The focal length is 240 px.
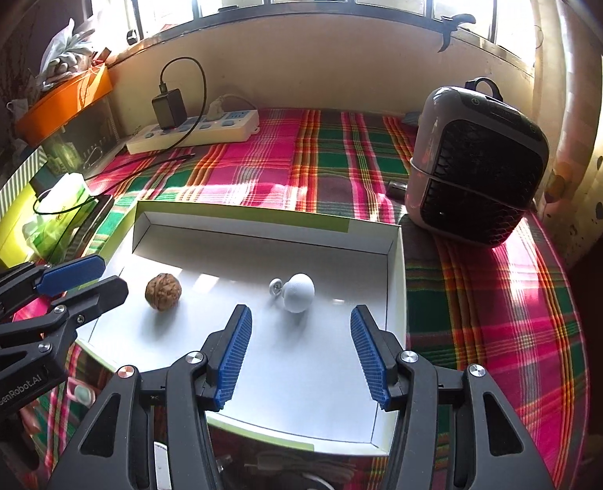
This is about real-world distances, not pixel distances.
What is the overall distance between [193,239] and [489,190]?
25.4 centimetres

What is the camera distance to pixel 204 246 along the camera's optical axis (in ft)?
0.66

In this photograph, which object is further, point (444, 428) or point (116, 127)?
point (116, 127)

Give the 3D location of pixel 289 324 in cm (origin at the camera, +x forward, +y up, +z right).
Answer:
(15.7, -5.4, -0.8)

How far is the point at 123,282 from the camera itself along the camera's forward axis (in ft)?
0.37

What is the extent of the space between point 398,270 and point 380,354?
3.30 inches

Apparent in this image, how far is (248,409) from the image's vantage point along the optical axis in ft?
0.40

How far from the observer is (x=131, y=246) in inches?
7.71

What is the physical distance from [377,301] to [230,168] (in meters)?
0.22

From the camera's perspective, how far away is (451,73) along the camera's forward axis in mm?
288

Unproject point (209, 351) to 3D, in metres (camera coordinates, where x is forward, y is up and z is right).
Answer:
(0.079, -0.040, -0.034)

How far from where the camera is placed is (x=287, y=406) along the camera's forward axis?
123mm

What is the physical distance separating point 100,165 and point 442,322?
2.001 ft

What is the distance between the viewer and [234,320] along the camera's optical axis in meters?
0.10

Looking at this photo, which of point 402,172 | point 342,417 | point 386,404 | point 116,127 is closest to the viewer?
point 386,404

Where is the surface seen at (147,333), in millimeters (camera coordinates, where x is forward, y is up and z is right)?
(150, -69, -120)

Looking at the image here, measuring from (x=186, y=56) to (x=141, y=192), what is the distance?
0.916ft

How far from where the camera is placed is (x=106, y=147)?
15.14 inches

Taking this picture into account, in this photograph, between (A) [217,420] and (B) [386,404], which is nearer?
(B) [386,404]

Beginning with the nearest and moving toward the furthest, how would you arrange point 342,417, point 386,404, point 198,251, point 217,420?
point 386,404 → point 217,420 → point 342,417 → point 198,251

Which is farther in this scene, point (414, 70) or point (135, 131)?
point (135, 131)

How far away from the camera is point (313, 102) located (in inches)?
15.50

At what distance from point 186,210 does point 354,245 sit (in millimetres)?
146
